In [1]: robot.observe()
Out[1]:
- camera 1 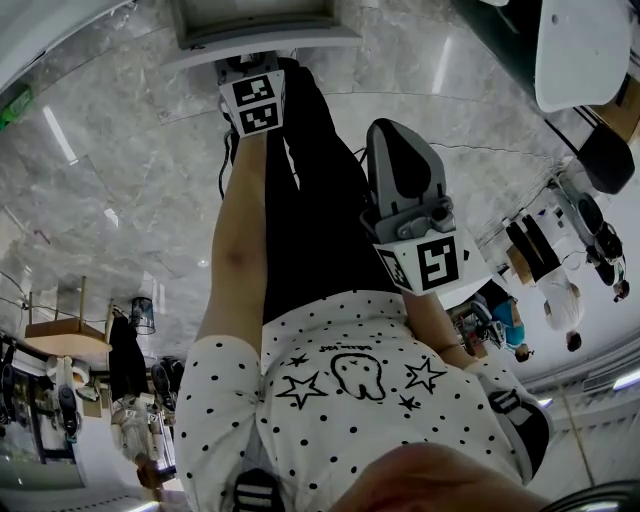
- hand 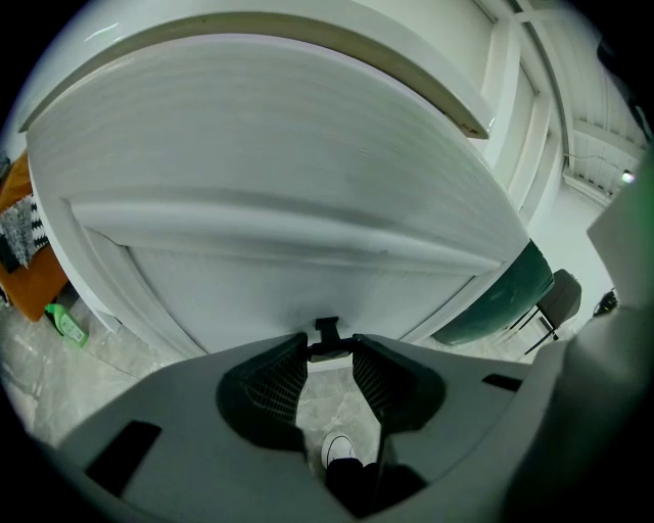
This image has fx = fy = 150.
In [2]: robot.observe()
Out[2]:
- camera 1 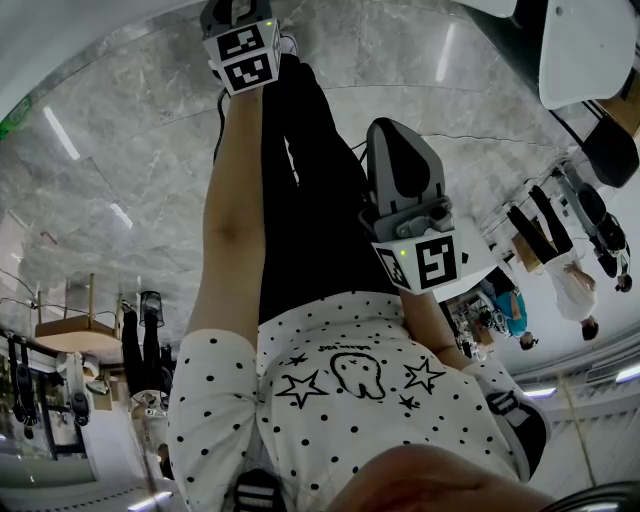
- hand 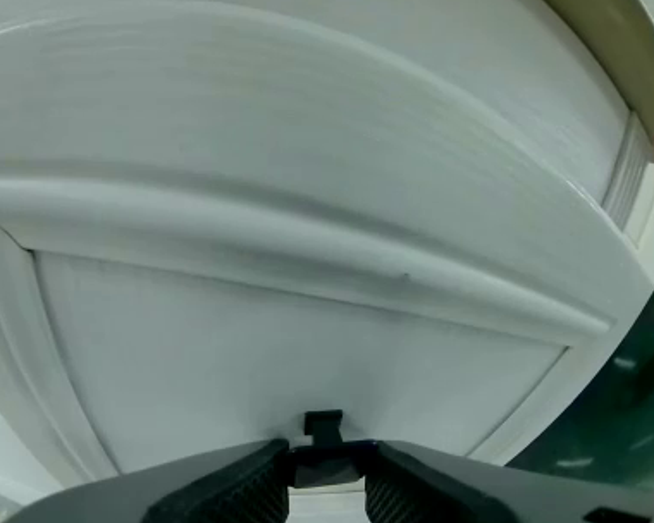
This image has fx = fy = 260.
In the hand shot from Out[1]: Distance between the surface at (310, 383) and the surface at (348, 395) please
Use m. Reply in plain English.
As the crow flies, the surface at (310, 383) to the surface at (348, 395) is 0.133 m.
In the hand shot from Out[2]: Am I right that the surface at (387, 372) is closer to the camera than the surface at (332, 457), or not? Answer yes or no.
No
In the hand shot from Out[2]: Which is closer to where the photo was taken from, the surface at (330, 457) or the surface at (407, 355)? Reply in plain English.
Between the surface at (330, 457) and the surface at (407, 355), the one more in the foreground is the surface at (330, 457).
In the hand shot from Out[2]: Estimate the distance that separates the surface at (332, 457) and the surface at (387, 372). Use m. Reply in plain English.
The surface at (332, 457) and the surface at (387, 372) sit about 0.041 m from each other.
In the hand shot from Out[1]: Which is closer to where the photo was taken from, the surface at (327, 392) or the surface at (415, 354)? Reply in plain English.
Comparing how far the surface at (327, 392) and the surface at (415, 354) are from the camera, the nearer is the surface at (415, 354).
